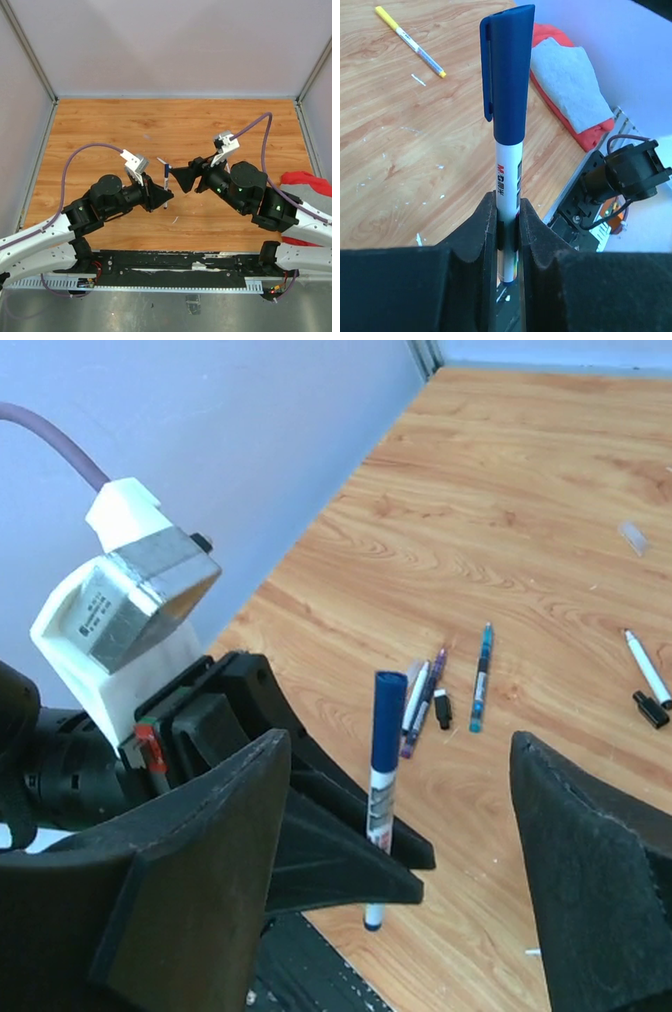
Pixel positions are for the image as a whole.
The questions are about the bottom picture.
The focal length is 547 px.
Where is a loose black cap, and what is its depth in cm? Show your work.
Pixel: (651, 710)
Edges: (634, 692), (665, 724)
Span in the image = sqrt((665 - 634)^2 + (724 - 692)^2) = 45 px
Real span: about 3.5 cm
Depth = focal length * real span / span in the image = 547 * 3.5 / 45 = 42.5 cm
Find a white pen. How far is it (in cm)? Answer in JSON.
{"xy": [647, 665], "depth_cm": 46.3}
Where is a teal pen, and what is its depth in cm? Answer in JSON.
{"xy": [479, 675], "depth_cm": 52.8}
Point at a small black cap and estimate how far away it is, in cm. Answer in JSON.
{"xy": [443, 710], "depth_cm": 52.1}
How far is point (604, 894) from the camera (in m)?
0.08
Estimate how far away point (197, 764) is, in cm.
19.7
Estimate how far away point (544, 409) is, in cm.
69.5
